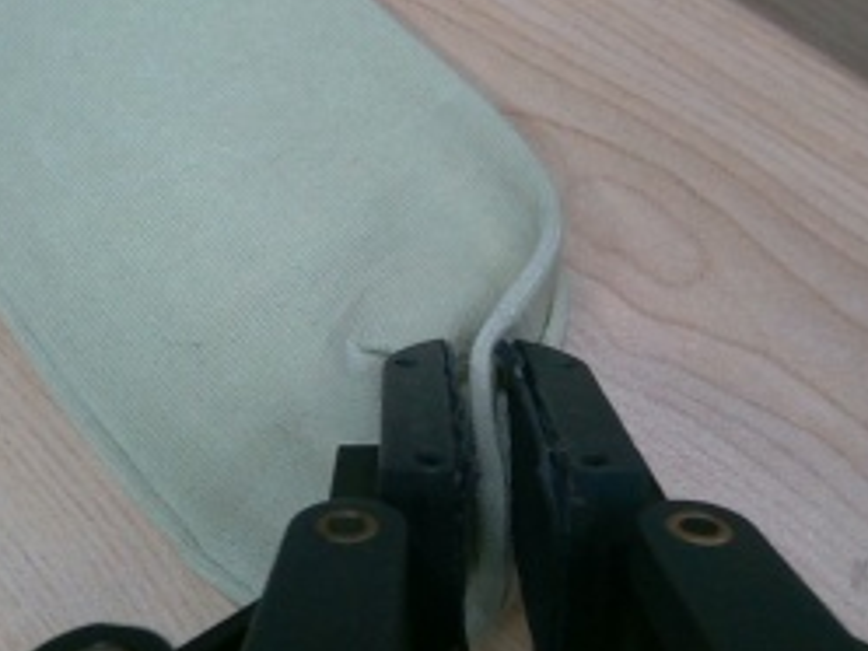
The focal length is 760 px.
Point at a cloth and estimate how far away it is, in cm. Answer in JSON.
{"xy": [243, 197], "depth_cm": 10.7}
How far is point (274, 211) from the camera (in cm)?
10.6
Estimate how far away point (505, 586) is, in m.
0.091
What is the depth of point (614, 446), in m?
0.075
